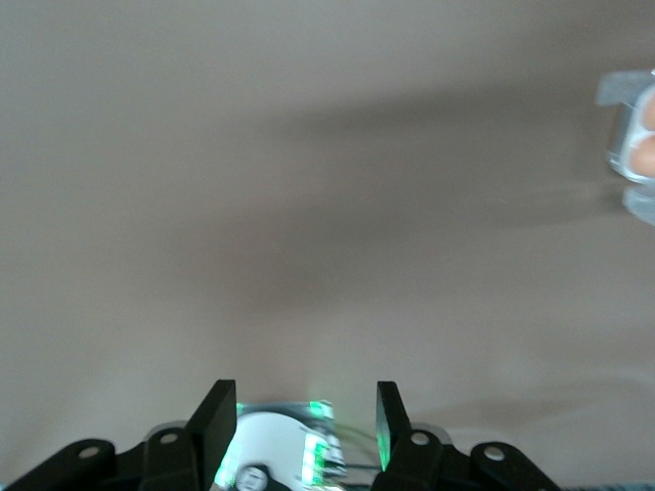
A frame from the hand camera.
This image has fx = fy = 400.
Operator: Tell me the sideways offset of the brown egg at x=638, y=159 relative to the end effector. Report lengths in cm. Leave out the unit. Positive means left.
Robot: -32.1
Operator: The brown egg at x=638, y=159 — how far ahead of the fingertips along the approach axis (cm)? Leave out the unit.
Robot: 24.6
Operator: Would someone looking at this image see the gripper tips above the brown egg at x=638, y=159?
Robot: no
